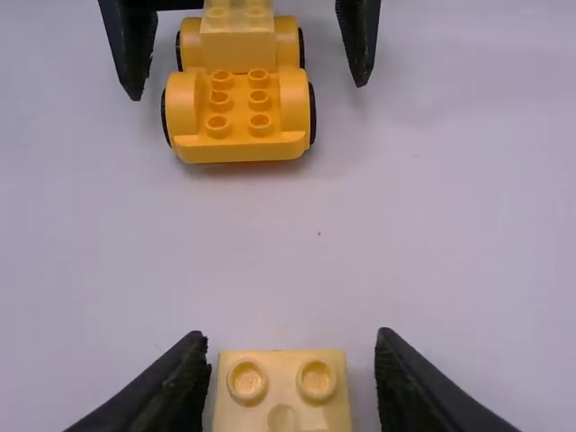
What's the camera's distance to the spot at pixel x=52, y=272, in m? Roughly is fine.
Depth: 0.12 metres.
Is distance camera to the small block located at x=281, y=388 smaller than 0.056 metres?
no
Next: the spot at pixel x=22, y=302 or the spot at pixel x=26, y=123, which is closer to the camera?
The spot at pixel x=22, y=302 is the nearer one.
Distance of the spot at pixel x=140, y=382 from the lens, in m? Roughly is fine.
Maybe 0.07 metres.
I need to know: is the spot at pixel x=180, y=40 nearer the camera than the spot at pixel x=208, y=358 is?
no
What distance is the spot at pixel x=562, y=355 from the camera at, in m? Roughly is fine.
I'd say 0.11 metres.
